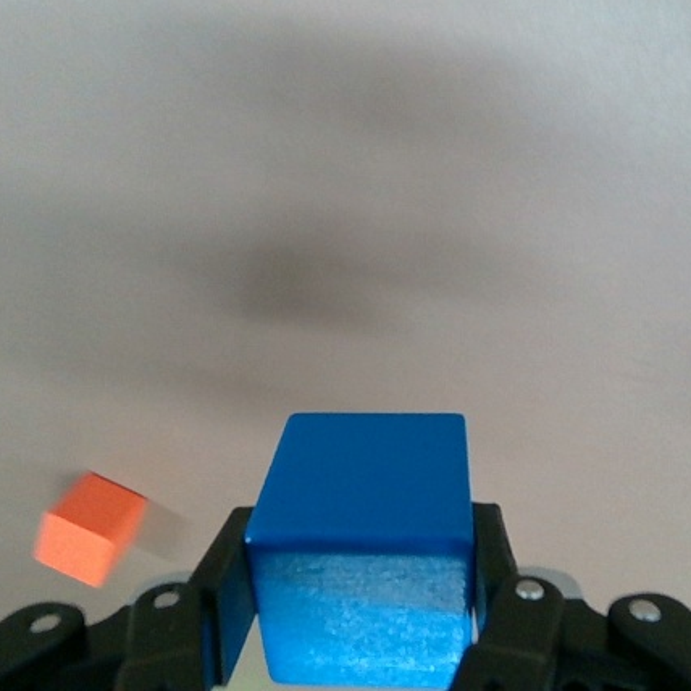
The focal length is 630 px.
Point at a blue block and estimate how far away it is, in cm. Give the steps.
Position in the image: (360, 528)
Endpoints: (247, 550), (472, 550)
Apparent size = 472 - 247 = 225 px
True size ≈ 4.8 cm
Depth = focal length × true size / apparent size = 630 × 4.8 / 225 = 13.4 cm
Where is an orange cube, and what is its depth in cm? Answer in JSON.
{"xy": [87, 530], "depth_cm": 43.7}
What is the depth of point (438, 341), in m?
0.39
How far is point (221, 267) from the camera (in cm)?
39.6
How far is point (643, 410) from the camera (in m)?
0.39
